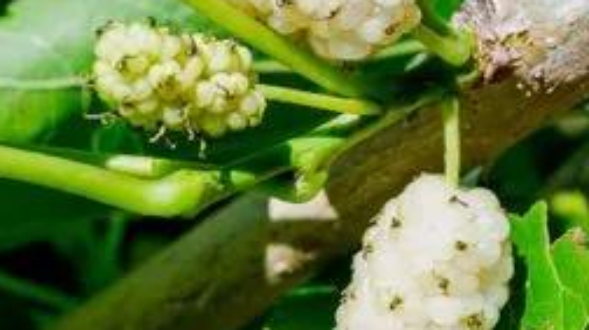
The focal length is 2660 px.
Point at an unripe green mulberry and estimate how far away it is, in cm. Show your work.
Pixel: (176, 80)
Edges: (96, 59), (265, 104)
Span in pixels = √((265 − 96)² + (104 − 59)²) = 175 px
True span ≈ 1.6 cm
Depth = focal length × true span / span in pixels = 2660 × 1.6 / 175 = 24.3 cm
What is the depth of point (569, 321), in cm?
26.3
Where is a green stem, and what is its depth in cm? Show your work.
Pixel: (319, 101)
Edges: (258, 87), (382, 111)
Span in pixels = √((382 − 258)² + (111 − 87)²) = 126 px
True span ≈ 1.3 cm
Depth = focal length × true span / span in pixels = 2660 × 1.3 / 126 = 27.4 cm
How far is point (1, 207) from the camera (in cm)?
31.8
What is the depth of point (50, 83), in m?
0.33
